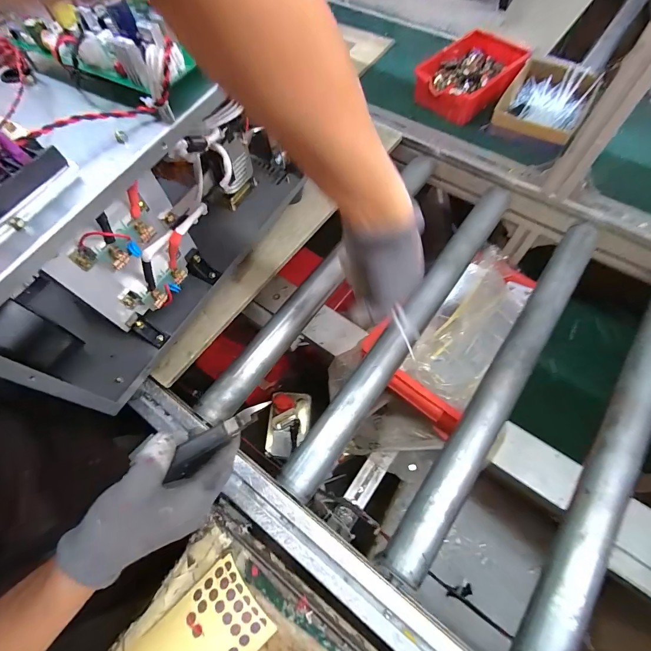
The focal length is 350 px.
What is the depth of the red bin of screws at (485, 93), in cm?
67.0
